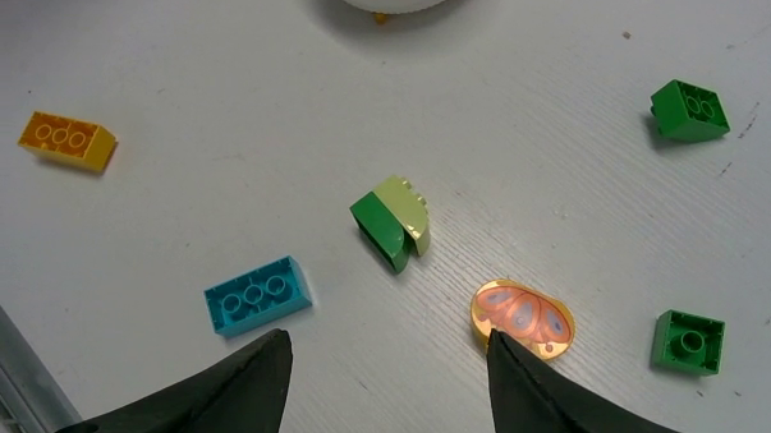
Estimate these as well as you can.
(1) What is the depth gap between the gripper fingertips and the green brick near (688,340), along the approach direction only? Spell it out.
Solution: three inches
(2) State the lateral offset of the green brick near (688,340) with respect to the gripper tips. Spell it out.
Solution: right by seven inches
